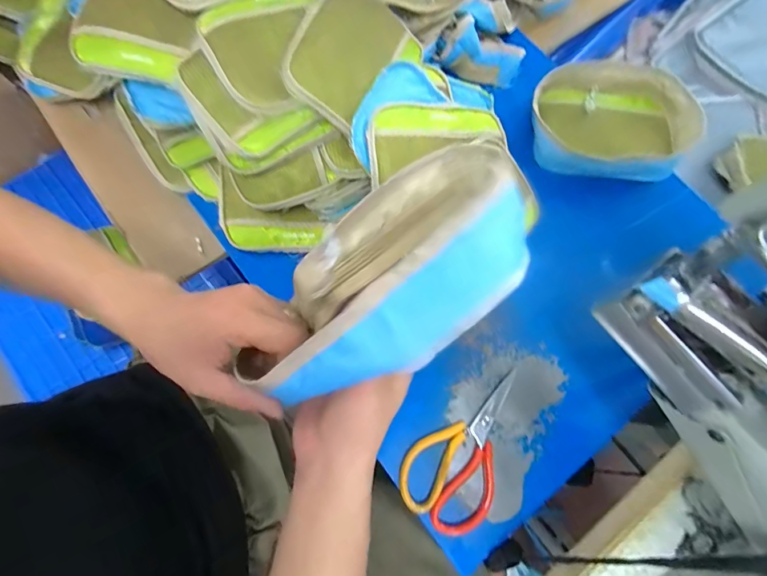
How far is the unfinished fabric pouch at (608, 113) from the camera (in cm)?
53.9
